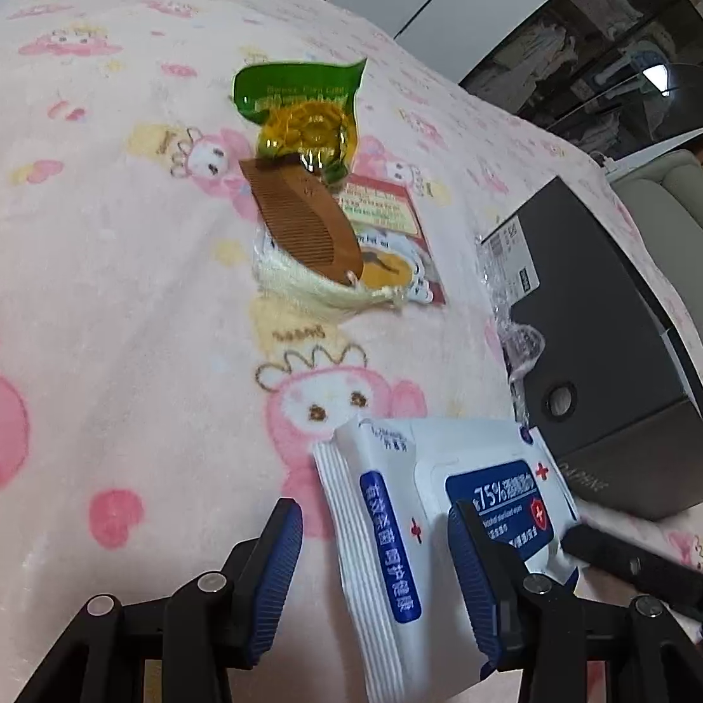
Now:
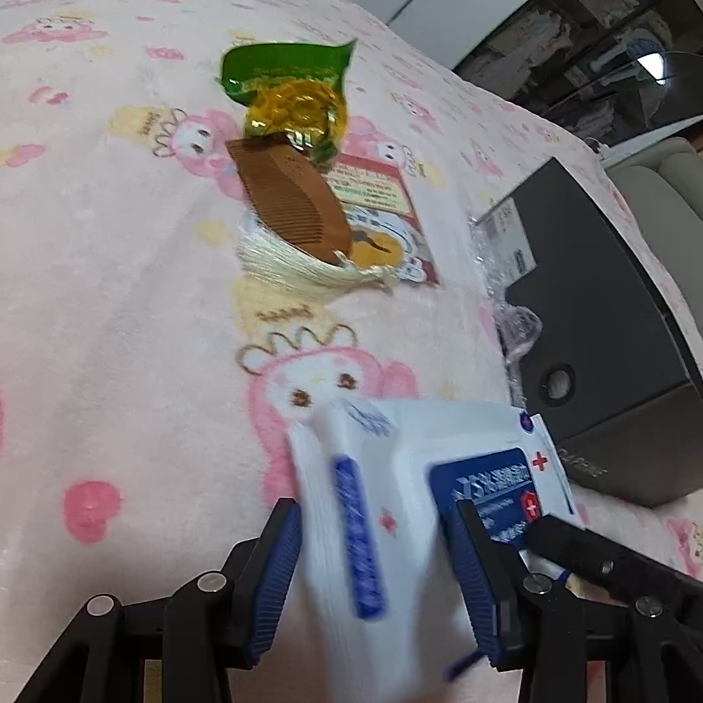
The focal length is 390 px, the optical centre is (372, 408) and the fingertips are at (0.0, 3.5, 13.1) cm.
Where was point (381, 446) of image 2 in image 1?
[403, 460]
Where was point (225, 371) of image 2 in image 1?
[243, 388]
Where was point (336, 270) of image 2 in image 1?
[348, 291]
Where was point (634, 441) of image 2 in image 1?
[634, 456]
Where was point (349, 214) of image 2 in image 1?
[359, 235]
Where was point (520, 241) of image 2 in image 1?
[525, 259]
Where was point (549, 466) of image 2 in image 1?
[551, 477]
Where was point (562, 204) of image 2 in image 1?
[566, 221]
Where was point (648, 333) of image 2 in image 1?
[648, 348]
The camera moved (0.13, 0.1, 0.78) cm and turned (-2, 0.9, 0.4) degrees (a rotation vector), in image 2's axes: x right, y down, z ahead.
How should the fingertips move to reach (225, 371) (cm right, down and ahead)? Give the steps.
Match in image 1: (243, 388)
Lens distortion: too large to triangulate
Depth ≈ 12.3 cm
Right of the camera ≈ -4.9 cm
Down from the camera ≈ -1.2 cm
From the fingertips = (right, down, depth) - fingertips = (-4.9, -1.2, 12.3) - (0.0, 3.5, 13.1) = (-4.9, -4.7, -0.8) cm
If I closed now, would that point be between the fingertips? no
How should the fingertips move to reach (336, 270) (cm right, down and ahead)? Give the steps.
Match in image 1: (348, 291)
Lens distortion: small
Corrected for the turn = (348, 291) rotated by (2, -0.9, -0.4) degrees = (341, 276)
Disparity in y = 276 - 270 = 6 px, too small to triangulate
Depth ≈ 16.9 cm
Right of the camera ≈ -1.6 cm
Down from the camera ≈ -6.3 cm
From the fingertips = (right, down, depth) - fingertips = (-1.6, -6.3, 16.9) - (0.0, 3.5, 13.1) = (-1.6, -9.8, 3.8) cm
If I closed now, would that point be between the fingertips? no
